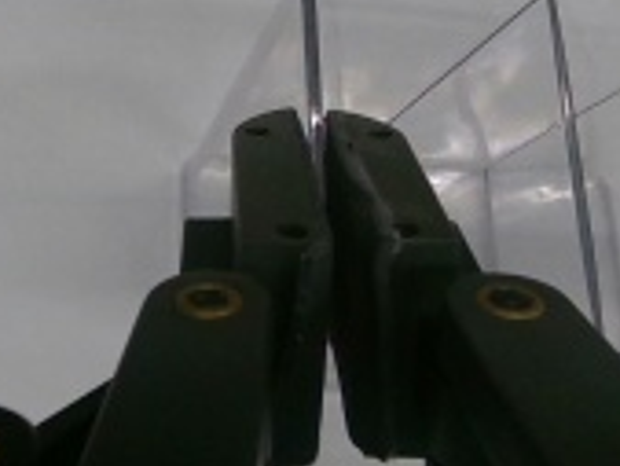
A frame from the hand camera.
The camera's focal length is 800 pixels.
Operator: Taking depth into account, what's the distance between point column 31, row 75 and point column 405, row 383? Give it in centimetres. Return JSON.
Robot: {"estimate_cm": 14.7}
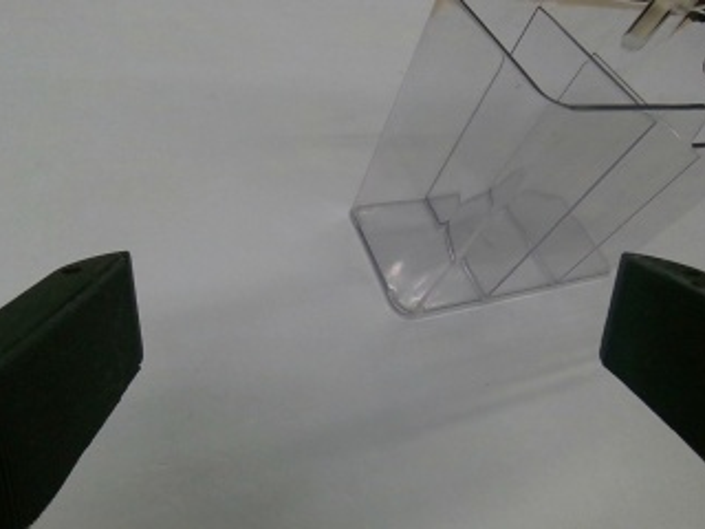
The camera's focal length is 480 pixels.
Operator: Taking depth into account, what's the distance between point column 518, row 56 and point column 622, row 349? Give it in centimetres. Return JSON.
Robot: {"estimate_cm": 12.5}
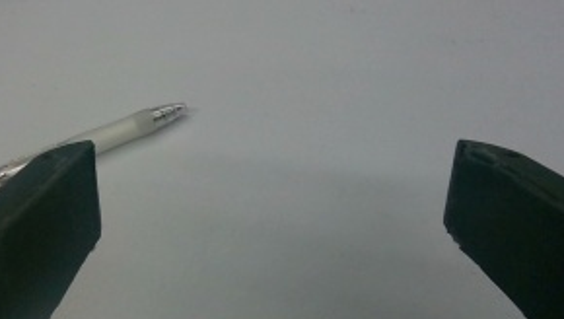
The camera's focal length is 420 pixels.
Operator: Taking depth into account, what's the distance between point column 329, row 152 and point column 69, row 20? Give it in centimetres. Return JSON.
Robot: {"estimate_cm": 18.6}
